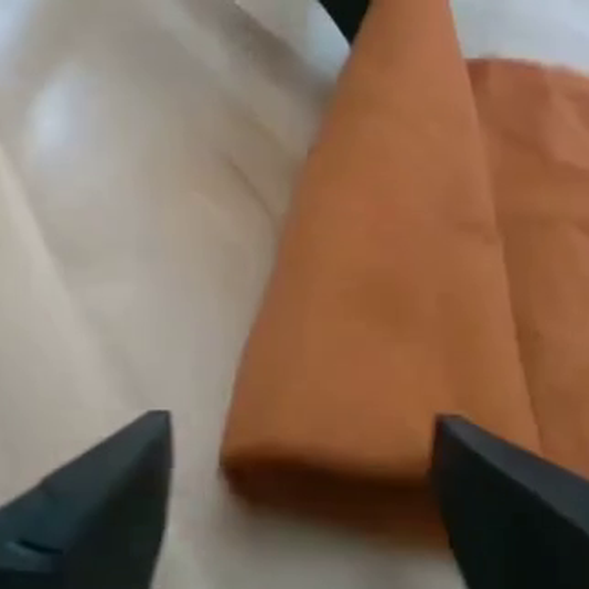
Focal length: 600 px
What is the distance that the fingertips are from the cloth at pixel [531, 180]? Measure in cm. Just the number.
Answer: 15.3
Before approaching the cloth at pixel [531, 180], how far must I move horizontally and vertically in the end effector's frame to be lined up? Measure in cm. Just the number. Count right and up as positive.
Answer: (8.8, 3.2)
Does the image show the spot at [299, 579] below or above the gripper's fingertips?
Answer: below
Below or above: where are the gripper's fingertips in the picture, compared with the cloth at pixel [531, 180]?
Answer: below
